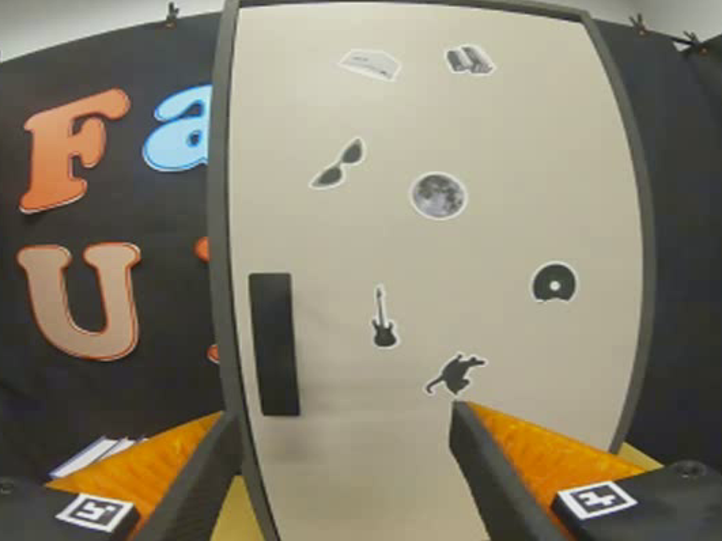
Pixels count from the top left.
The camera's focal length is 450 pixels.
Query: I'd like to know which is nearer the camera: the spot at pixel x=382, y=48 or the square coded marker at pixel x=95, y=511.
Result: the square coded marker at pixel x=95, y=511
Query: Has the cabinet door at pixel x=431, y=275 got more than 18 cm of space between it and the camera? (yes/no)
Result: yes
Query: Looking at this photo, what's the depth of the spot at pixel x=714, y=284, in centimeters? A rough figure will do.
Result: 91 cm
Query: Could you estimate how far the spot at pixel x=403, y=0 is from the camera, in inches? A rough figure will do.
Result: 14 in
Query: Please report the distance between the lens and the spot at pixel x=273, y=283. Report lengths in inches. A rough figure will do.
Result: 13 in
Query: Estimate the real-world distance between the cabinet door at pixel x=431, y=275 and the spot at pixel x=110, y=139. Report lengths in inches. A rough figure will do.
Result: 34 in
